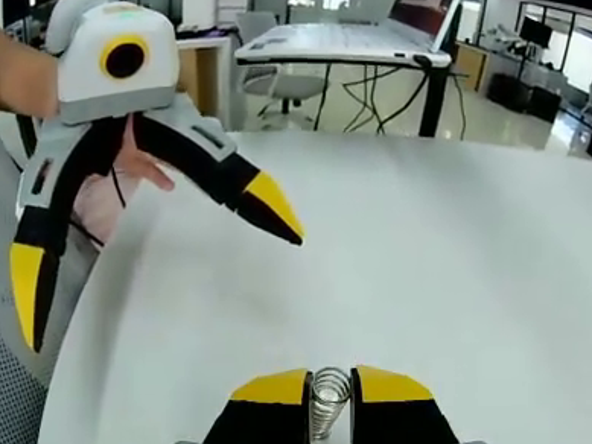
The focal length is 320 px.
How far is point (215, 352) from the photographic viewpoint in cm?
19.4

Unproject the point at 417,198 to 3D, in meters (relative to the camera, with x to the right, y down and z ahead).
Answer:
(0.138, -0.028, 0.348)

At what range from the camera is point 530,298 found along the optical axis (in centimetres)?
22.7

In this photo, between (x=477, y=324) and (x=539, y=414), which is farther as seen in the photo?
(x=477, y=324)

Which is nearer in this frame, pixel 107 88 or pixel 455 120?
pixel 107 88

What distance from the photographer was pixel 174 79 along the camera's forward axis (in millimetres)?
171

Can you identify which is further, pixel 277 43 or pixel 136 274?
pixel 277 43

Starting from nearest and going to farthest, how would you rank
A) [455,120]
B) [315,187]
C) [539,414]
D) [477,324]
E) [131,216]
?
[539,414] → [477,324] → [131,216] → [315,187] → [455,120]

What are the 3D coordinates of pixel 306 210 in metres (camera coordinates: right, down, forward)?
(0.011, -0.012, 0.323)

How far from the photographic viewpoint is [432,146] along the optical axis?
18.72 inches

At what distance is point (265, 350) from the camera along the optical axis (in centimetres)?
19.7

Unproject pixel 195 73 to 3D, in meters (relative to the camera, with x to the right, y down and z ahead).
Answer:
(-0.587, -0.849, 1.652)

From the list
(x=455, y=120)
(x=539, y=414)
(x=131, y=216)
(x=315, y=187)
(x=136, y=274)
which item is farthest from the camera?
(x=455, y=120)

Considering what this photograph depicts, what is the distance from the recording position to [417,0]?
1.317 ft

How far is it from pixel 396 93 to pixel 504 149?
9.689 feet

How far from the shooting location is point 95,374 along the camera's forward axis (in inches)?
6.65

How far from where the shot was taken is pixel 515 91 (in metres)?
3.684

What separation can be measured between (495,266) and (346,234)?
0.148 metres

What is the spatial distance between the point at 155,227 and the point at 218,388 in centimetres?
17.9

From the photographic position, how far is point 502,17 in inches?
149.96

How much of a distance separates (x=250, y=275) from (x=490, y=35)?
223.79 inches

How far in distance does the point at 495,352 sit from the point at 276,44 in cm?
41.3

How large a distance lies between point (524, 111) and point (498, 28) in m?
1.520
